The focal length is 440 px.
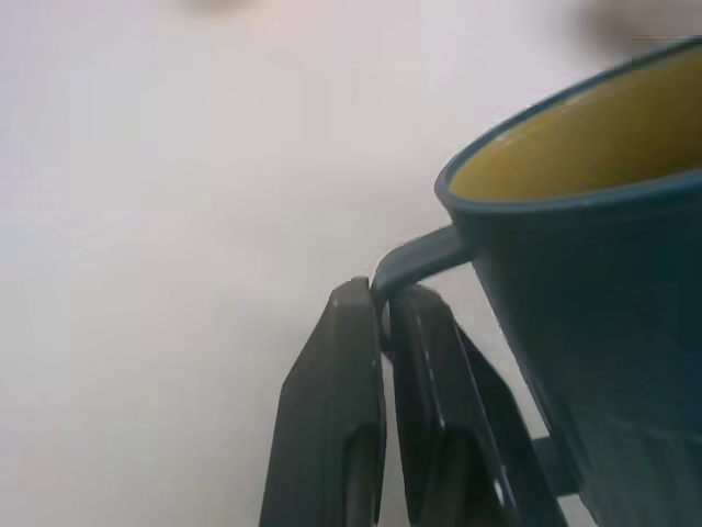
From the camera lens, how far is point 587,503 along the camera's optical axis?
0.260ft

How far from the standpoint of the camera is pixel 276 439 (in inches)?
2.45

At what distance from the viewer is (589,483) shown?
77 mm

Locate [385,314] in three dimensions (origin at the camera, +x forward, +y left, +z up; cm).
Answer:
(8.3, -0.7, -0.9)

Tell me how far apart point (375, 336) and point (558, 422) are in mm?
41

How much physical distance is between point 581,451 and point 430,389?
38 millimetres

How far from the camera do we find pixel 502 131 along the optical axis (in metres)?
0.10

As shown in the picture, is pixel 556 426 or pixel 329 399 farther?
pixel 556 426

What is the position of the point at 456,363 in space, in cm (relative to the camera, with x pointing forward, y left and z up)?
(6.5, -1.6, -1.5)

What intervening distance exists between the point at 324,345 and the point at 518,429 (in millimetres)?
32

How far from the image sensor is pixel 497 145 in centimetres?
9.6

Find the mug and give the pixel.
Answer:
(592,318)

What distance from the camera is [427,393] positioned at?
62 millimetres

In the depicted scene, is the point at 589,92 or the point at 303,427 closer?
the point at 303,427

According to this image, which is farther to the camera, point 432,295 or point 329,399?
point 432,295

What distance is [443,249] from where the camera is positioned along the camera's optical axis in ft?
0.26

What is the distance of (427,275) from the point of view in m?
0.08
